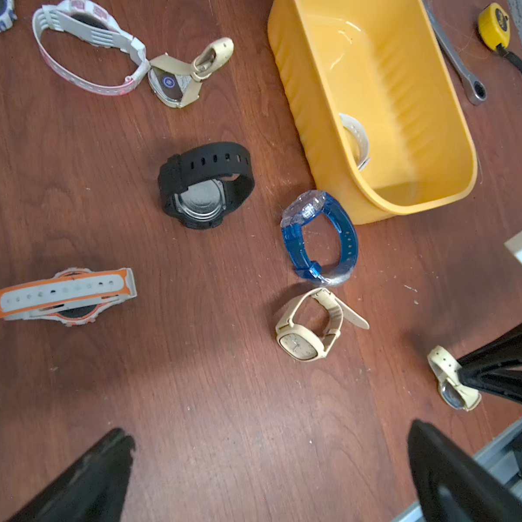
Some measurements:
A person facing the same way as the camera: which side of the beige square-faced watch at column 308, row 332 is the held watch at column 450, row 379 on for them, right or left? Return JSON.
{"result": "right"}
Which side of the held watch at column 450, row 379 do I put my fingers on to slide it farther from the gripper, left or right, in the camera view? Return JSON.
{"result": "left"}
